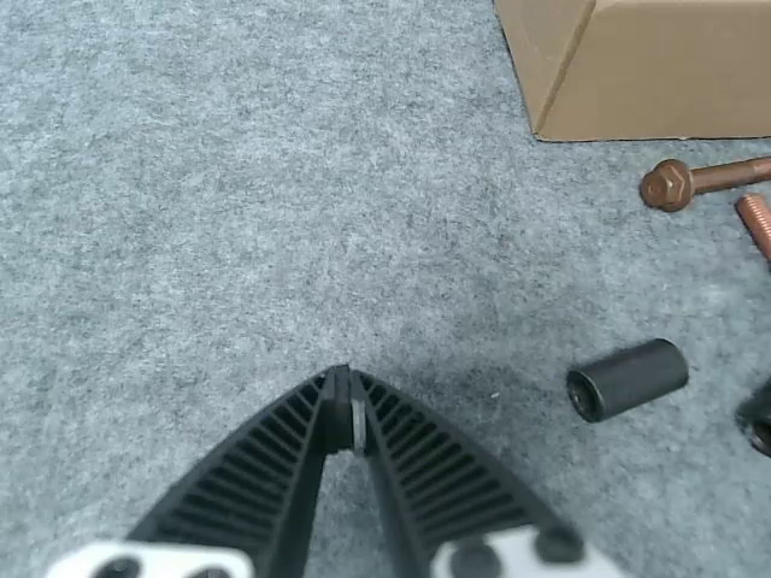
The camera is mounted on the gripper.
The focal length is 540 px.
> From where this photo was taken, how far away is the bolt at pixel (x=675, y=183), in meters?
That's 0.210m.
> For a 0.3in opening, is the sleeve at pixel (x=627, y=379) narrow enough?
no
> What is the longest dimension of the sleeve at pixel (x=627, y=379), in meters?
Looks like 0.038m.
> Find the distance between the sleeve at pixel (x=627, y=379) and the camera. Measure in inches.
It's about 6.8in away.
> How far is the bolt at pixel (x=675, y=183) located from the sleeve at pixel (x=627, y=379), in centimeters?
That's roughly 8.7cm.
